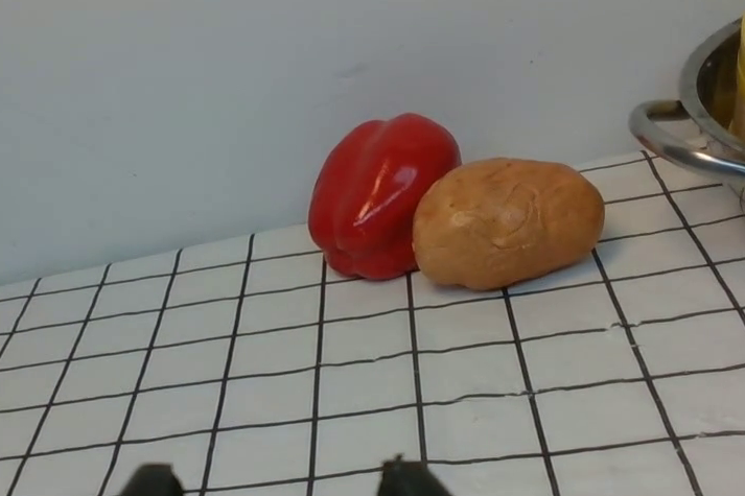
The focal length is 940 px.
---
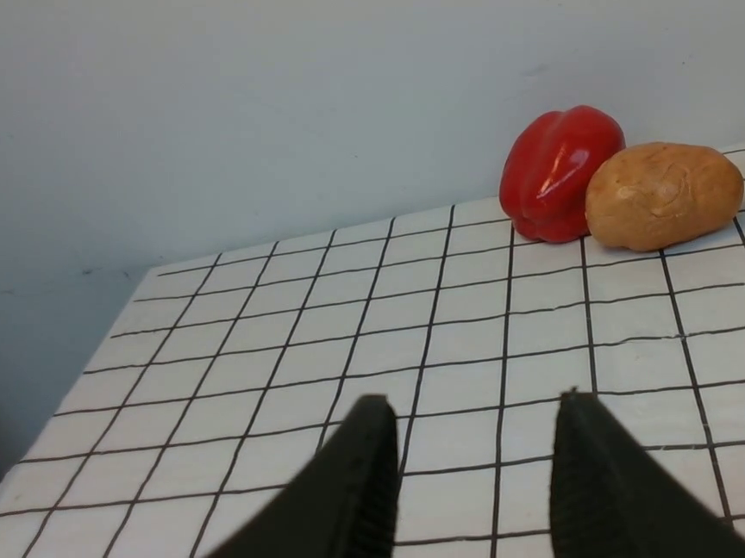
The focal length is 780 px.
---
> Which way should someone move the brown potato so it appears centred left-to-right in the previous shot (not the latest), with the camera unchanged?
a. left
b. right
a. left
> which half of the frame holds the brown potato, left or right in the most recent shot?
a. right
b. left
a. right
